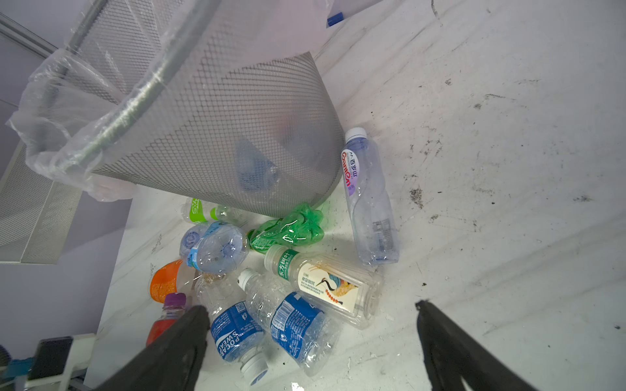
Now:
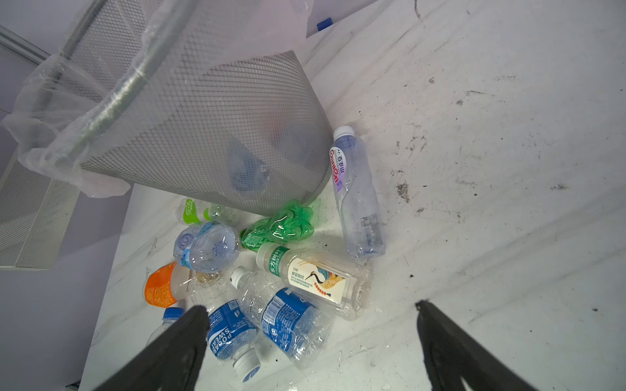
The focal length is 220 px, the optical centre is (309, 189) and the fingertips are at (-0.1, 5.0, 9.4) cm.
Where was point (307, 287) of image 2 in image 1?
[318, 294]
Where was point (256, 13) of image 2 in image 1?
[278, 12]
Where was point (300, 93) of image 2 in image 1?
[314, 94]
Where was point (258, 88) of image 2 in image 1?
[275, 90]
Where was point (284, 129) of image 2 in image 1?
[296, 130]
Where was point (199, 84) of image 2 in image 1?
[217, 88]
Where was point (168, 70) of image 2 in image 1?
[186, 75]
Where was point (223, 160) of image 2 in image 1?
[232, 161]
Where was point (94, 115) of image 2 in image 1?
[108, 122]
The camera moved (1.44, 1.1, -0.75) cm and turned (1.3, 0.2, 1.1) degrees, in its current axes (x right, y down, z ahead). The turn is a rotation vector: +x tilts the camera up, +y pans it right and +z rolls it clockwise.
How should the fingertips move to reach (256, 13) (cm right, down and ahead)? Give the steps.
Same point in image 1: (278, 12)
Lens distortion: small
Without the rotation = (278, 12) rotated by (-1.3, -0.2, -1.1) degrees = (274, 21)
Disparity in x = 274 − 256 = 18 px
Pixels from centre = 274 − 309 = -35 px
Depth = (focal length × move right − pixels from centre × move ahead) ÷ disparity = (220 × 1.44 − (-35) × (-0.75)) ÷ 18 = (316.8 − 26.25) ÷ 18 = 290.55 ÷ 18 = 16.1 cm
Right of the camera ≈ -3.9 cm
Down from the camera ≈ -12.0 cm
From the fingertips = (right, down, depth) − fingertips = (-3.9, -12.0, 16.1) − (-0.1, 5.0, 9.4) = (-3.8, -17.0, 6.7) cm
Is that point where the fingertips would close? no
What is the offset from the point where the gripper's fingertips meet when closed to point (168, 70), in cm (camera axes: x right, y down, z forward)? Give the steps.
Same point in image 1: (186, 75)
Lens distortion: small
Without the rotation = (186, 75) rotated by (-1.3, -0.2, -1.1) degrees = (184, 83)
Disparity in x = 184 − 168 = 16 px
Pixels from centre = 184 − 309 = -125 px
Depth = (focal length × move right − pixels from centre × move ahead) ÷ disparity = (220 × 1.44 − (-125) × (-0.75)) ÷ 16 = (316.8 − 93.75) ÷ 16 = 223.05 ÷ 16 = 13.9 cm
Right of the camera ≈ -8.9 cm
Down from the camera ≈ -7.0 cm
From the fingertips = (right, down, depth) − fingertips = (-8.9, -7.0, 13.9) − (-0.1, 5.0, 9.4) = (-8.8, -12.0, 4.5) cm
Is that point where the fingertips would close? no
